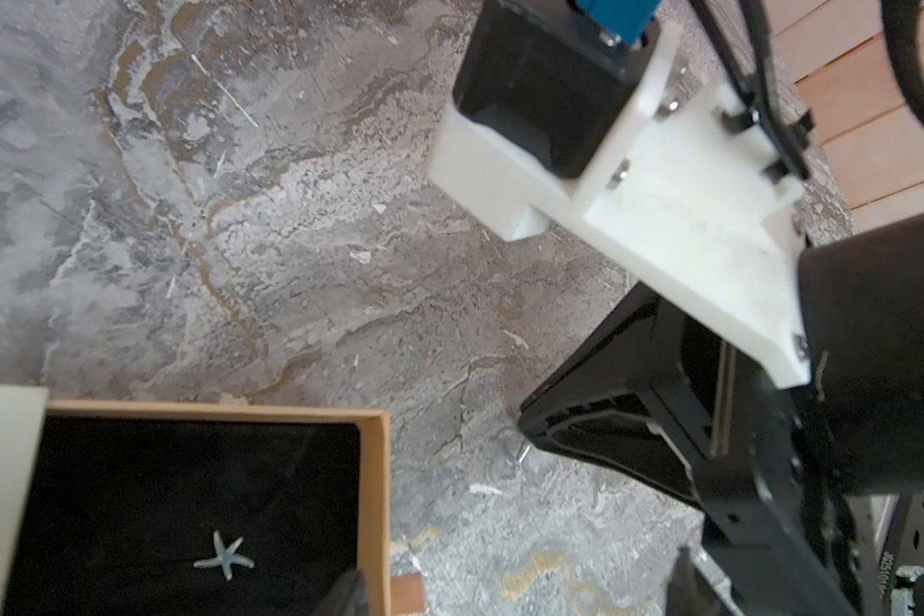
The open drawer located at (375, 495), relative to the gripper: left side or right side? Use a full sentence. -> In the photo, the open drawer located at (375, 495) is found to the left of the gripper.
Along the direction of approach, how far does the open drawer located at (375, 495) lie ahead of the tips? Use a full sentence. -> Looking down the gripper's axis, the fingertips are behind the open drawer located at (375, 495) by 3.6cm.
